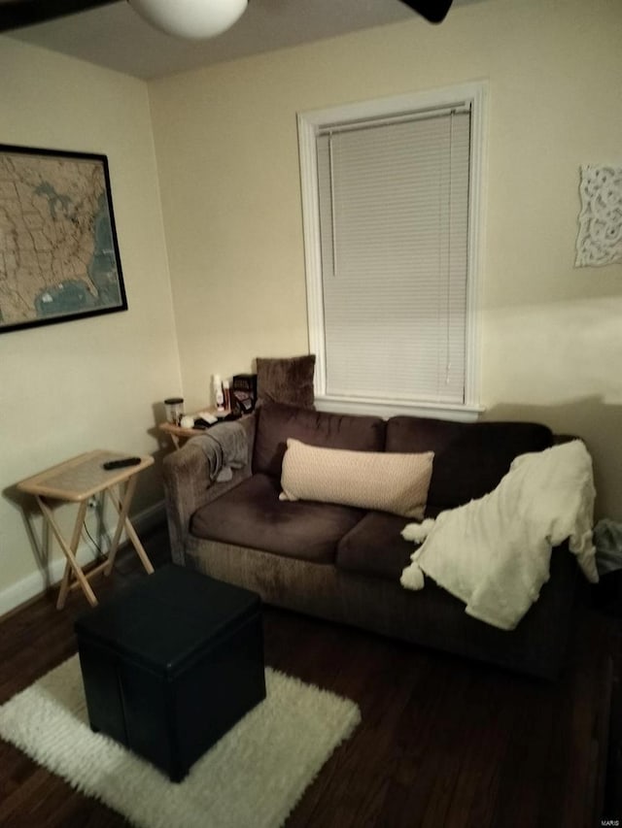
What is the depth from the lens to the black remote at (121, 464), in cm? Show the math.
Opposite edges: (102, 467), (141, 459)
Real size parallel to the image plane ≈ 18.5 cm
Apparent size = √((141 − 102)² + (467 − 459)²) = 40 px
Focal length ≈ 590 px
Depth = focal length × real size ÷ apparent size = 590 × 18.5 ÷ 40 = 272.9 cm
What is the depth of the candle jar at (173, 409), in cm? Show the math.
Opposite edges: (176, 397), (176, 425)
Real size parallel to the image plane ≈ 16.4 cm
Apparent size = 425 − 397 = 28 px
Depth = focal length × real size ÷ apparent size = 590 × 16.4 ÷ 28 = 345.6 cm
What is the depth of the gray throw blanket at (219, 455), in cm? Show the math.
Opposite edges: (209, 427), (232, 478)
Real size parallel to the image plane ≈ 27.6 cm
Apparent size = √((232 − 209)² + (478 − 427)²) = 56 px
Depth = focal length × real size ÷ apparent size = 590 × 27.6 ÷ 56 = 290.8 cm
